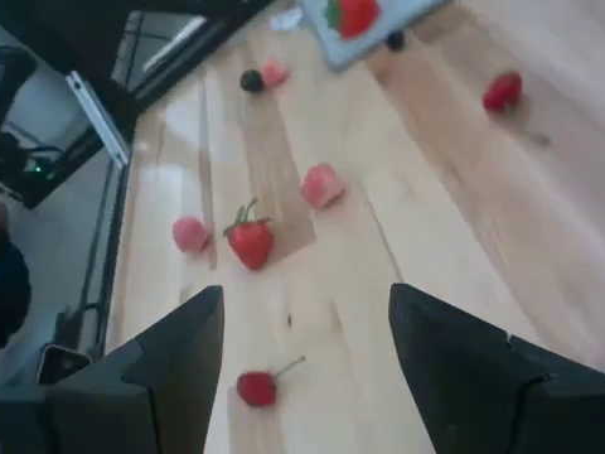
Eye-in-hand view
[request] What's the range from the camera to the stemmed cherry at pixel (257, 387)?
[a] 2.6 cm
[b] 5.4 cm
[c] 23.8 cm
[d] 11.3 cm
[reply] [c]
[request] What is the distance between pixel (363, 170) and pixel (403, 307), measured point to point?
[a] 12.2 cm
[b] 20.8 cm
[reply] [b]
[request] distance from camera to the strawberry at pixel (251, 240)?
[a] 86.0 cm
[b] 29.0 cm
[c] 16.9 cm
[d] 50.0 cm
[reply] [b]
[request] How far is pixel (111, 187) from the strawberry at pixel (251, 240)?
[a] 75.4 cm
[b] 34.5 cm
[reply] [b]
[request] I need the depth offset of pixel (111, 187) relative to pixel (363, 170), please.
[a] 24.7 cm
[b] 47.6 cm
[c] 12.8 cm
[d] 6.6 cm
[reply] [a]
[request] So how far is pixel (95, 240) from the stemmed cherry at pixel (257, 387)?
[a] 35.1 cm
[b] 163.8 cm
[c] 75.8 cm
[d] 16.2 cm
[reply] [a]
